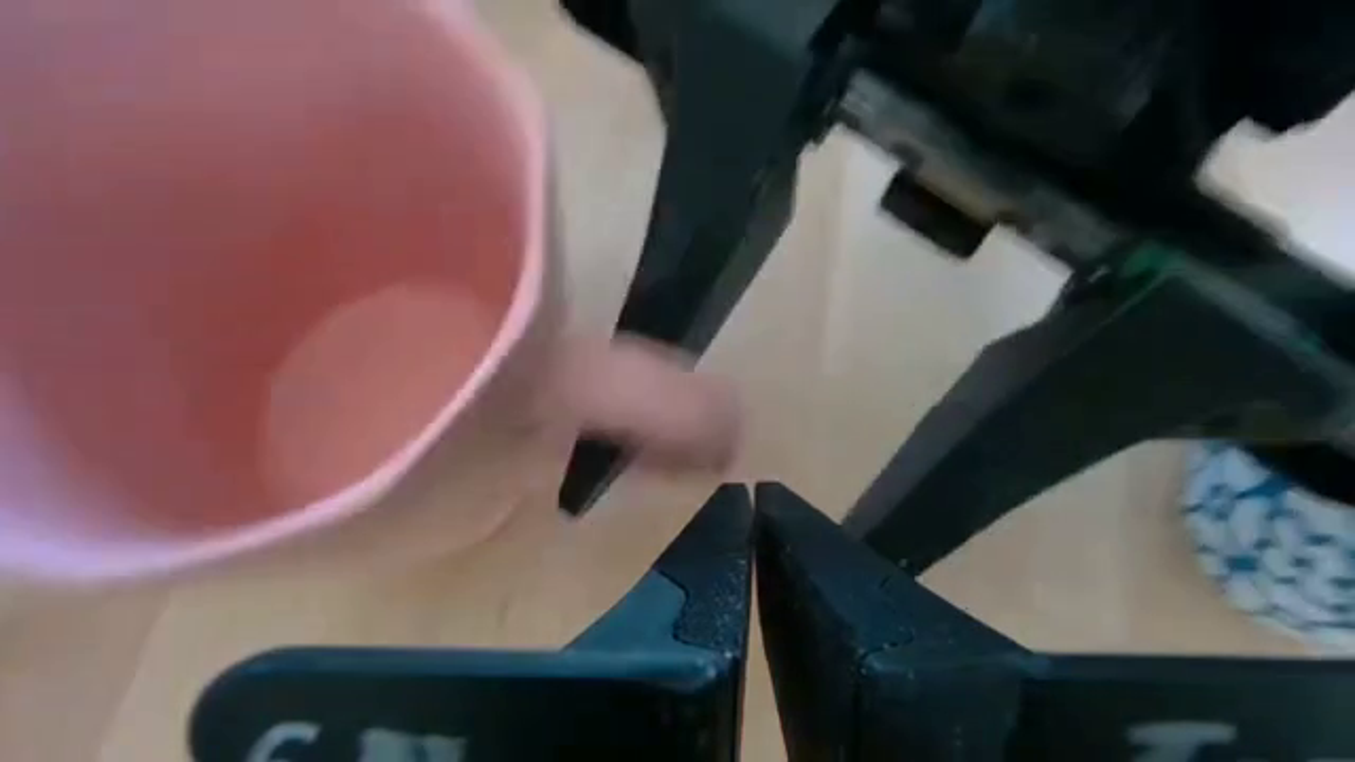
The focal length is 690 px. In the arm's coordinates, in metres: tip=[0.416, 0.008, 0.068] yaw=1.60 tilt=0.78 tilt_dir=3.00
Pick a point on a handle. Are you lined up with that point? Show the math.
Handle: pixel (661, 413)
Going straight down, the gripper lands at: (680, 576)
Gap right in the image ~ -0.015 m
Gap up in the image ~ 0.011 m
Image right, in the arm's axes = (cos(yaw), sin(yaw)) = (cos(1.60), sin(1.60)) = (-0.029, 1.000)
Image up, in the arm's axes = (-sin(yaw), cos(yaw)) = (-1.000, -0.029)
Move = gap right * image right + gap up * image up = -0.015 * (-0.029, 1.000) + 0.011 * (-1.000, -0.029) = (-0.011, -0.015) m
Goal = tip + move = (0.416, 0.008) + (-0.011, -0.015) = (0.405, -0.007) m
Length of the move = sqrt((-0.011)**2 + (-0.015)**2) = 0.019 m
Lined up (within 0.02 m)? 0.019 < 0.02, so yes
